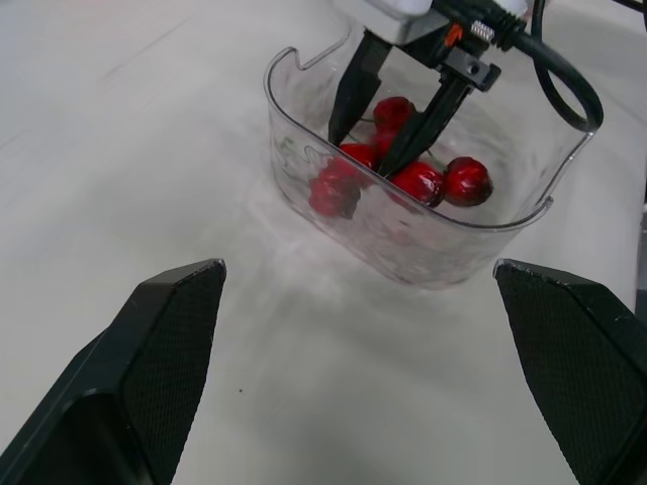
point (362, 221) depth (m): 0.231
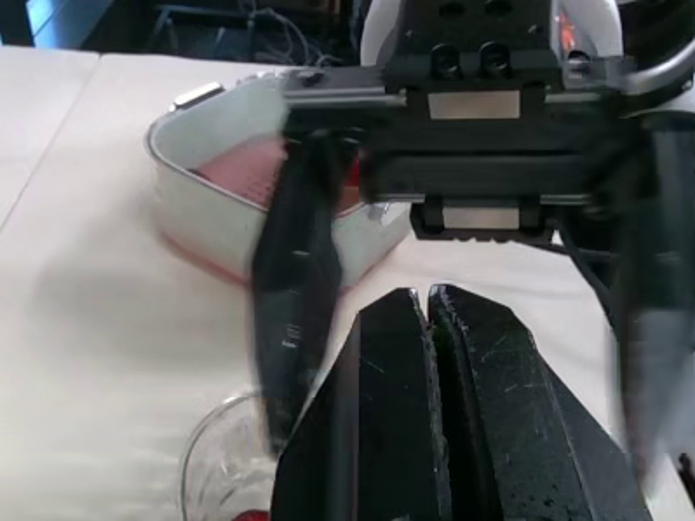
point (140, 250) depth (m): 0.442
